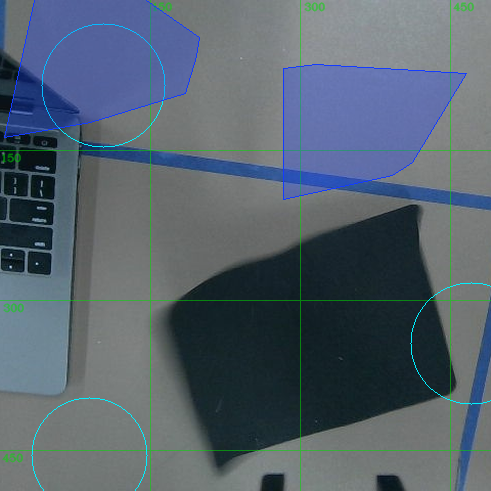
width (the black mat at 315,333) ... 20.3 centimetres.
